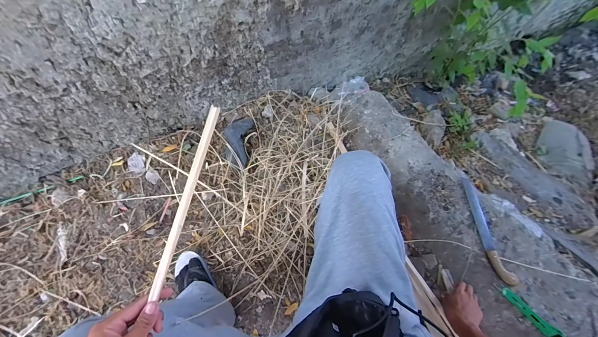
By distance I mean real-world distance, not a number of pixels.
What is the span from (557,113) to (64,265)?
259.1cm

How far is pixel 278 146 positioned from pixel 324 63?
415 millimetres

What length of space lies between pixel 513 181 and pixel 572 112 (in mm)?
1097

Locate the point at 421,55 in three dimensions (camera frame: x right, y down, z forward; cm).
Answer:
(66.2, -60.7, 143.3)

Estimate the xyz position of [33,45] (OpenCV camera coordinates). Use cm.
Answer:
(-59.0, -27.4, 59.0)

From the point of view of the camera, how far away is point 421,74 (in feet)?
5.01

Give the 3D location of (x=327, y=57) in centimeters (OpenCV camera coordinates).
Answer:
(11.4, -44.8, 107.5)

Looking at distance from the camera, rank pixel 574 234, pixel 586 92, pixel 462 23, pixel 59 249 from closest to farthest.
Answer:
pixel 59 249 → pixel 574 234 → pixel 462 23 → pixel 586 92

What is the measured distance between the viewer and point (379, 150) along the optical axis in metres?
0.94

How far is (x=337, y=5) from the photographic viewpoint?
90.8 cm

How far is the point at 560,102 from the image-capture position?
1.77 m

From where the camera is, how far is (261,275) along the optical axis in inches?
32.56

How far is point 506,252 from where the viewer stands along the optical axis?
765mm

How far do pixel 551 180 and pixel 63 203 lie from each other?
1887 millimetres

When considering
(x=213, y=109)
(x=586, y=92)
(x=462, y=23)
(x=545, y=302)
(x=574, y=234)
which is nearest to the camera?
(x=213, y=109)

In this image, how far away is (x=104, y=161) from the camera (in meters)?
0.90

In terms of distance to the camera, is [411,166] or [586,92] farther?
[586,92]

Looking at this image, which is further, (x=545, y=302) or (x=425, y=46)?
(x=425, y=46)

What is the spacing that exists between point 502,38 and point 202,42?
165.0 centimetres

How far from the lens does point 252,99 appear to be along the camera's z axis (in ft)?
3.39

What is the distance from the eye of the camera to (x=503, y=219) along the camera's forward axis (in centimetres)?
81.9

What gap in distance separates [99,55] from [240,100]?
17.76 inches
